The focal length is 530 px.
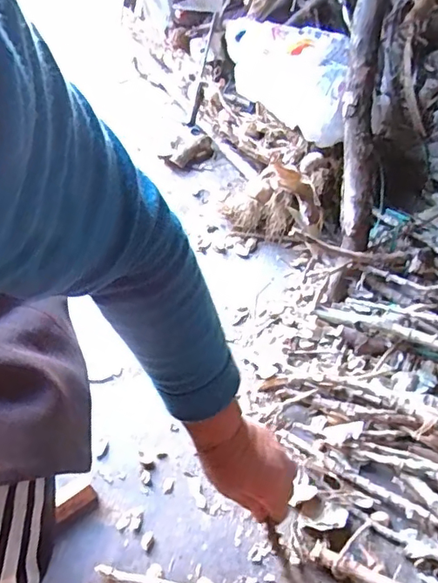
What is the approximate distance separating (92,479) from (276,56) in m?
0.75

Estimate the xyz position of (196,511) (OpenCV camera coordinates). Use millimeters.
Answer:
(-28, 275, 658)

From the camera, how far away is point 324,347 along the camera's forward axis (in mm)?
771

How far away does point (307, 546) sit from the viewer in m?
0.61

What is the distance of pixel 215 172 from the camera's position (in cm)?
103.9

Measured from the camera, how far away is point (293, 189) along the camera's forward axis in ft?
2.77

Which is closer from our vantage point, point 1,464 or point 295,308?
point 1,464

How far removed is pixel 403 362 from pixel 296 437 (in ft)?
0.61

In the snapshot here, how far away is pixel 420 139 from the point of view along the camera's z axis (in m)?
0.94

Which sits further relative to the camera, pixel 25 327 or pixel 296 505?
pixel 296 505

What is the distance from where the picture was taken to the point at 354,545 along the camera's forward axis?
61.4 cm

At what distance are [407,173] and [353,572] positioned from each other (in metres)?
0.72

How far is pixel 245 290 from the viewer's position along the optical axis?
0.86 metres

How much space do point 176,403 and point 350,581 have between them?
0.32 meters

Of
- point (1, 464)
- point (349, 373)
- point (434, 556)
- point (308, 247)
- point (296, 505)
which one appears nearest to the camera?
point (1, 464)

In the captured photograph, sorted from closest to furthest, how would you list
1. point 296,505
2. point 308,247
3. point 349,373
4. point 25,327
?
point 25,327
point 296,505
point 349,373
point 308,247

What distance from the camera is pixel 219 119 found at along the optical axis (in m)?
1.02

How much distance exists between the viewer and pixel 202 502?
66.3cm

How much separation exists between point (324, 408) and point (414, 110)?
0.58 meters

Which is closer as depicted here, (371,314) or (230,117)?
(371,314)

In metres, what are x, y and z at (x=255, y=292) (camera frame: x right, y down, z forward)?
(0.059, 0.002, 0.858)

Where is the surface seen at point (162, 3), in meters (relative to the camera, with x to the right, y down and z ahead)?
(-0.131, -0.666, 1.231)

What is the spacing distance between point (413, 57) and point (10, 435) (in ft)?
3.26
